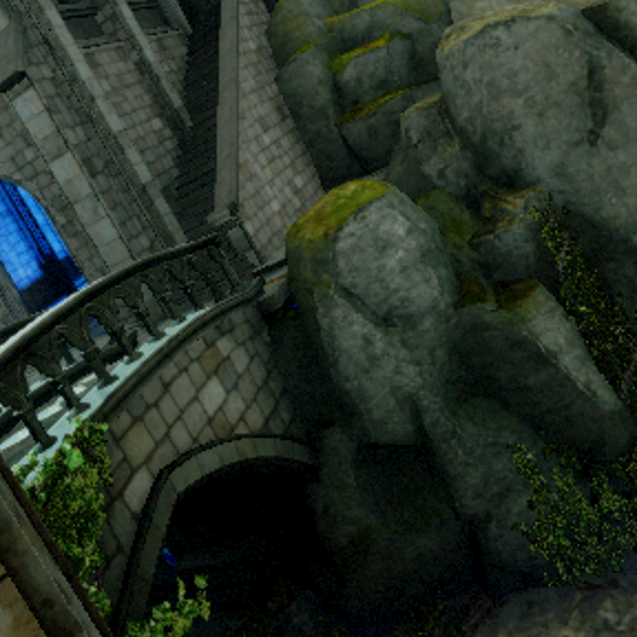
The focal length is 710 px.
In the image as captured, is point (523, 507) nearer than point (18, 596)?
No

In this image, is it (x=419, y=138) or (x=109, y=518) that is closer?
(x=109, y=518)

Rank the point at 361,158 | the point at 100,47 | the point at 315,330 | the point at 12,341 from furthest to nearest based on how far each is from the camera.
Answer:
the point at 361,158 → the point at 100,47 → the point at 315,330 → the point at 12,341

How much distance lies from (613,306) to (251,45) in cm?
1066

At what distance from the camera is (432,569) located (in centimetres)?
1317

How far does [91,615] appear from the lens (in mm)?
3100

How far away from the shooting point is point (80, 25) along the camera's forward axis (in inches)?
630

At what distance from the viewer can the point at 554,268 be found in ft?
42.0

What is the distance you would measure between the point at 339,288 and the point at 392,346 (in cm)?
124

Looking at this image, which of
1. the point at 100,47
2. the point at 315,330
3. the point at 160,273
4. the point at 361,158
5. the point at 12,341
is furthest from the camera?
the point at 361,158

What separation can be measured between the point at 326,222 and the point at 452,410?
12.0ft

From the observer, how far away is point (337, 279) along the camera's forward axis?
11749mm

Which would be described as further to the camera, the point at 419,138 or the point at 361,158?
the point at 361,158

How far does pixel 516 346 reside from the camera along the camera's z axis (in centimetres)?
1198

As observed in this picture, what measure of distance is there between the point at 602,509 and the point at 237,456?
607 cm

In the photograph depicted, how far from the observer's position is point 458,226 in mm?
13131

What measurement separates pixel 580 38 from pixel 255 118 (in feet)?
23.8

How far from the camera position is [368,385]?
1192 centimetres

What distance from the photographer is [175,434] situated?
31.5ft

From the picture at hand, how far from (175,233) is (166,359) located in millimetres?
6213

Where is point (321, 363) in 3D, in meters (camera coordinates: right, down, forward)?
(-0.03, 0.67, 12.09)

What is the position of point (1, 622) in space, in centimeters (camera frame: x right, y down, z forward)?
(-112, 105, 250)

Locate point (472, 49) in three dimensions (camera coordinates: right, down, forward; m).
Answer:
(2.64, -4.77, 12.43)
